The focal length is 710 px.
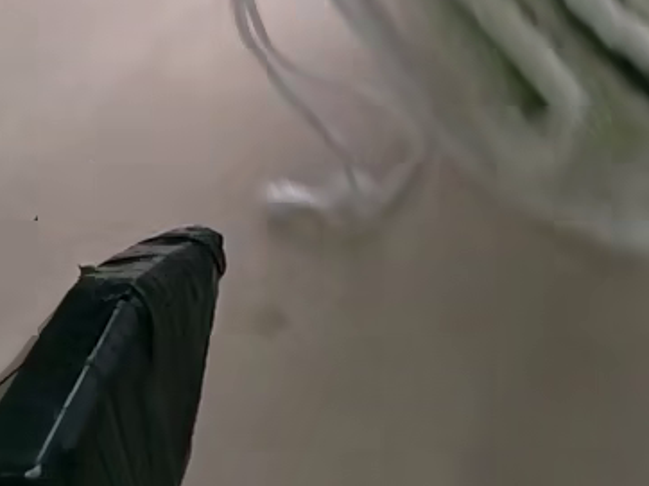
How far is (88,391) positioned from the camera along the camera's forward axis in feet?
0.206

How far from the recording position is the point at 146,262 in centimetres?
8.3

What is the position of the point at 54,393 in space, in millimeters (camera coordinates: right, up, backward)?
(-23, -13, -62)

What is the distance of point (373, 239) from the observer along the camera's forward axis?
0.619 feet

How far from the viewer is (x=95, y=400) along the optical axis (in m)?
0.063

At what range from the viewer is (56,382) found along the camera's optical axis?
0.063 m

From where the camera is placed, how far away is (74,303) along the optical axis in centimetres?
7.2

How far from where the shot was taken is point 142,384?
2.81 inches

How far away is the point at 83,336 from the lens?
0.068 meters

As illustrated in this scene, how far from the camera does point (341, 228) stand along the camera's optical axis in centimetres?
19.4
